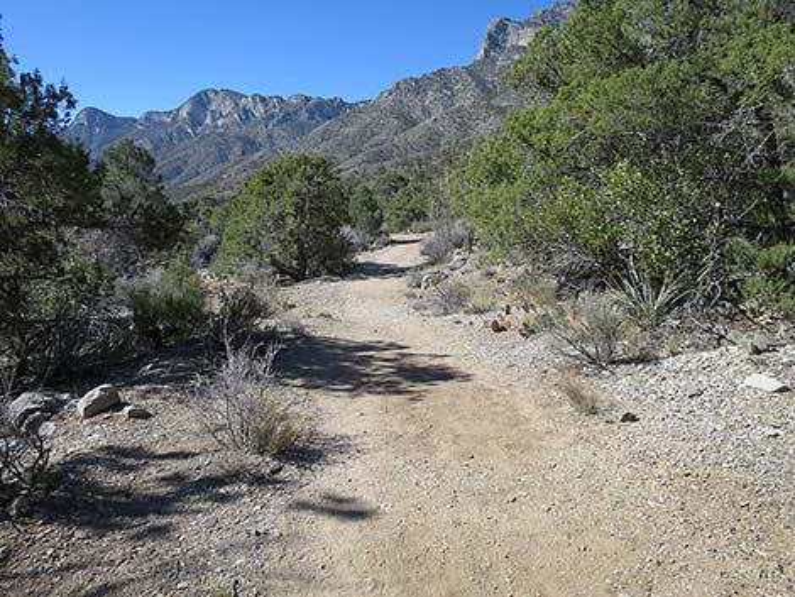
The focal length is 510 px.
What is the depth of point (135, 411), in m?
5.141
